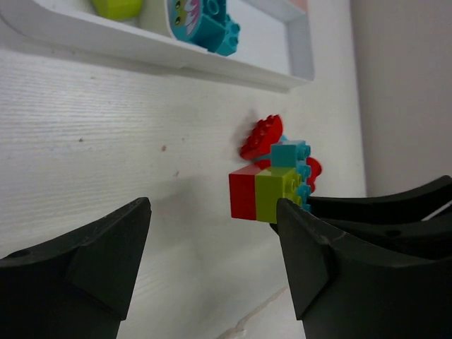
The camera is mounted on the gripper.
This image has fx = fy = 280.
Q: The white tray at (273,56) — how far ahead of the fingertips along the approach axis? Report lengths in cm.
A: 28.9 cm
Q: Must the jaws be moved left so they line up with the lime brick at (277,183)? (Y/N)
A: N
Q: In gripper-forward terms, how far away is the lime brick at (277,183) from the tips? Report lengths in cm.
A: 2.2 cm
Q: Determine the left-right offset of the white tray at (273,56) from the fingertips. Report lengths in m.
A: right 0.072 m
